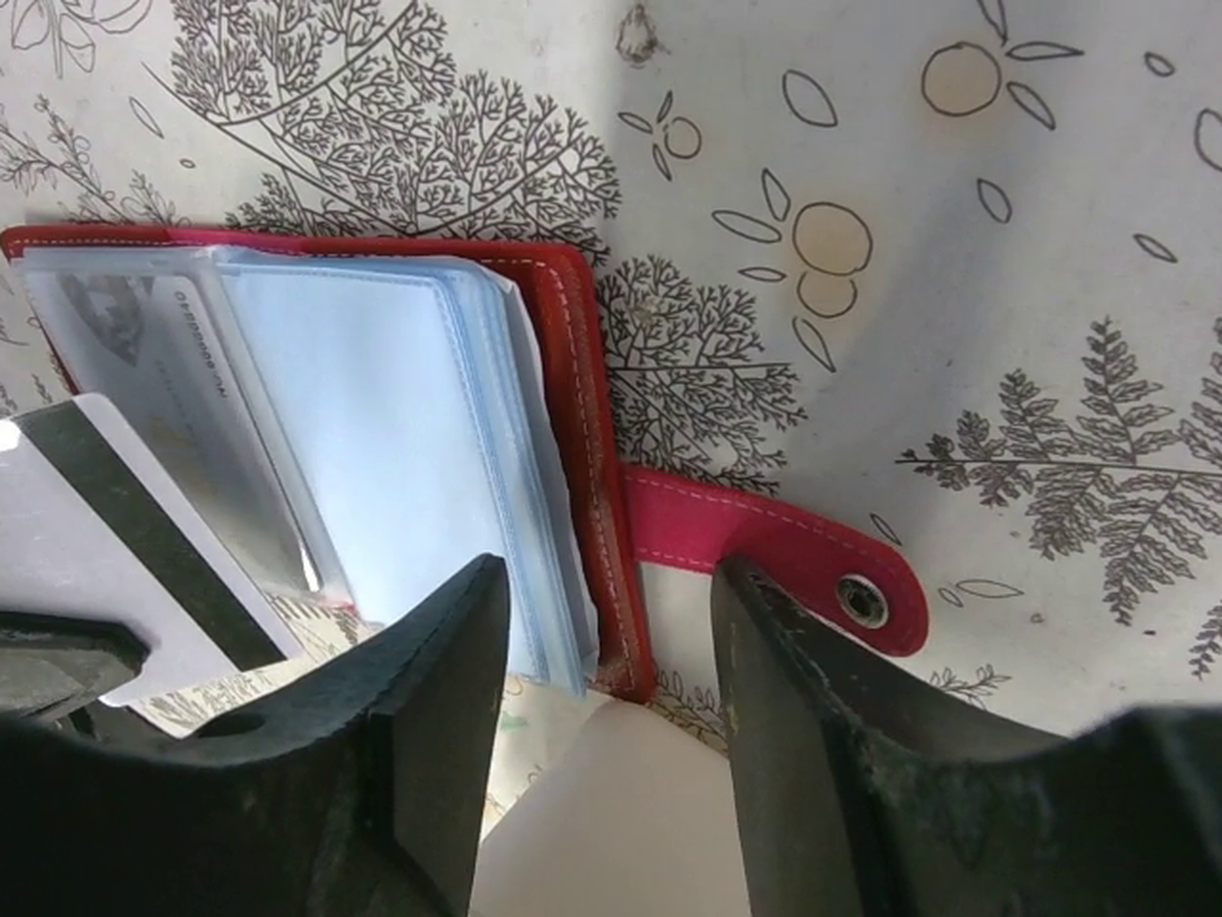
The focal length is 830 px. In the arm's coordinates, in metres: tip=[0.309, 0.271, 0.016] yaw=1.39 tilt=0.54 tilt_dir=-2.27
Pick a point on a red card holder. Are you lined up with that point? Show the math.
Red card holder: at (653, 516)
Where the gripper would land: (623, 550)
Gap right in the image ≈ 0.004 m
Gap up in the image ≈ 0.007 m
Image right, in the arm's axes = (cos(yaw), sin(yaw)) = (cos(1.39), sin(1.39)) = (0.180, 0.984)
Image up, in the arm's axes = (-sin(yaw), cos(yaw)) = (-0.984, 0.180)
Move = gap right × image right + gap up × image up = 0.004 × (0.180, 0.984) + 0.007 × (-0.984, 0.180) = (-0.006, 0.005) m
Target = tip + move = (0.309, 0.271) + (-0.006, 0.005) = (0.303, 0.276) m
Distance to move = √((-0.006)² + 0.005²) = 0.008 m
Lined up (within 0.02 m)? 0.008 < 0.02, so yes
